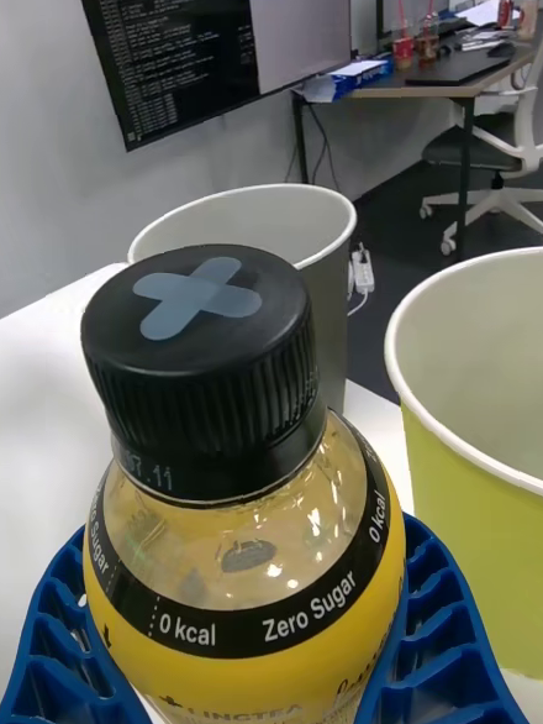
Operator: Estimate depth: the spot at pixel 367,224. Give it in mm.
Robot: 2653 millimeters
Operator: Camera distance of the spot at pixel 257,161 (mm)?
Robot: 2218 millimeters
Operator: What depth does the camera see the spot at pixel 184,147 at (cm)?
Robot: 192.1 centimeters
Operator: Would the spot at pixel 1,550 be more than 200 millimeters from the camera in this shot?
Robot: Yes
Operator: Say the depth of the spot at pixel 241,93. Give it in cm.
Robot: 168.6 centimeters
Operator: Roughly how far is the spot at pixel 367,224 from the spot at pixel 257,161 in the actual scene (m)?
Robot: 0.751 meters
